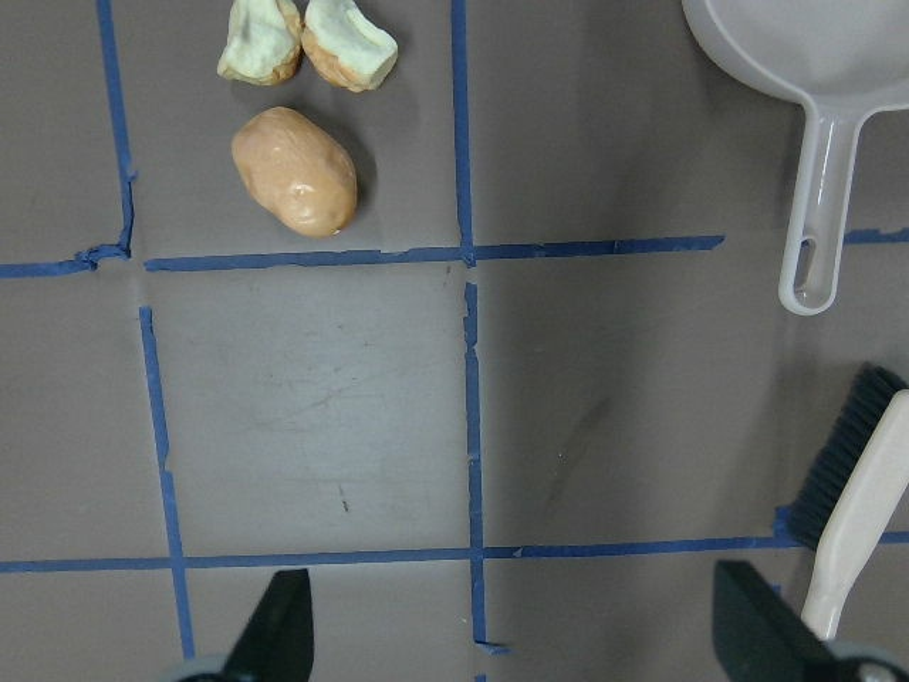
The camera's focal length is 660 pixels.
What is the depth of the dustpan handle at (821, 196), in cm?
40.5
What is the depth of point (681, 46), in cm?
44.7
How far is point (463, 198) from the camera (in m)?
0.468
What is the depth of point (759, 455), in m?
0.510
